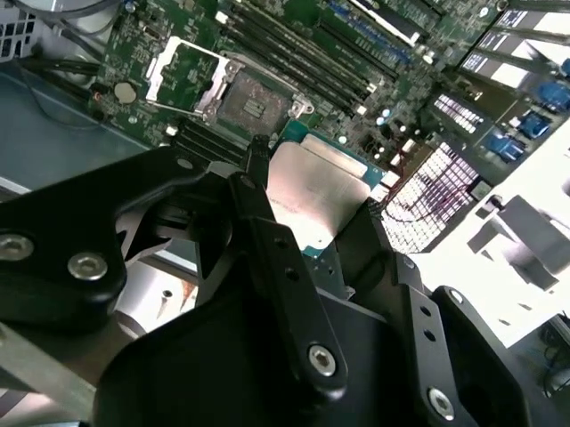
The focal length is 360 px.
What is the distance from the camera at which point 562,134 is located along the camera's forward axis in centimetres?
20.8

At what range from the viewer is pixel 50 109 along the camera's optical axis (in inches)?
12.70

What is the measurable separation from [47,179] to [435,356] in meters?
0.27

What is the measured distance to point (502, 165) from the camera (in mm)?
238

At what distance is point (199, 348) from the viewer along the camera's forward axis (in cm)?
6.3

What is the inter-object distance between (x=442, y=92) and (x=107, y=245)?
341mm

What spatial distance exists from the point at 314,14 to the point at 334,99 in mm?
76

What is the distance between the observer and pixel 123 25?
1.020 ft

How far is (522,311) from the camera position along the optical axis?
0.53 metres

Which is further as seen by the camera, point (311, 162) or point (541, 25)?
point (541, 25)

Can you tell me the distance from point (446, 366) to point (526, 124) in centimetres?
23.0

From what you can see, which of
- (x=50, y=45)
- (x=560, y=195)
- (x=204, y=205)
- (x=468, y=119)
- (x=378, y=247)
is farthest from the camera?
(x=560, y=195)

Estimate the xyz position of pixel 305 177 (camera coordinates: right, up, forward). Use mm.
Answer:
(9, 14, 141)

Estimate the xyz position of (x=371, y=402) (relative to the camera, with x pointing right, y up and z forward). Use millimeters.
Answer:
(17, -36, 66)

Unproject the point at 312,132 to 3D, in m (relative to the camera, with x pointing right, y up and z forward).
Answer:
(0.011, 0.030, 0.133)

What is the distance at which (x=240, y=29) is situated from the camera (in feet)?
1.02

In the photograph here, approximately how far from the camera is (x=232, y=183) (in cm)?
10.7

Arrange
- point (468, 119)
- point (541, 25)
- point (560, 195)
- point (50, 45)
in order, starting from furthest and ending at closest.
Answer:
point (560, 195) > point (50, 45) > point (541, 25) > point (468, 119)

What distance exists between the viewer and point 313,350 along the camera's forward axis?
0.06 metres

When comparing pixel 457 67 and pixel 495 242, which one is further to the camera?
pixel 495 242

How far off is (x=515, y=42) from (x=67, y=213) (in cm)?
33.1

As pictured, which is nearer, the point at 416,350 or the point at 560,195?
the point at 416,350

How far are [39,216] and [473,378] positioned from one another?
108 millimetres
